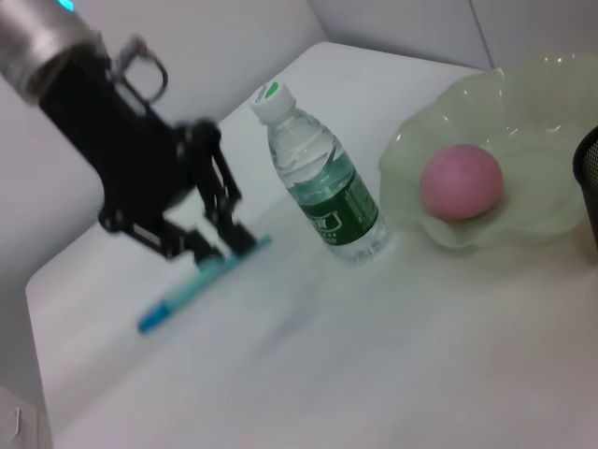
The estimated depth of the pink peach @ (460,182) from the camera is 445 millimeters.
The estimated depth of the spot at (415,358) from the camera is 414 millimeters.
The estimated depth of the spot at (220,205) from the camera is 396 millimeters.
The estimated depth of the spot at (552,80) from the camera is 488 millimeters.
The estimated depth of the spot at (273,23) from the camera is 904 millimeters.
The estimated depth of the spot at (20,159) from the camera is 801 millimeters.
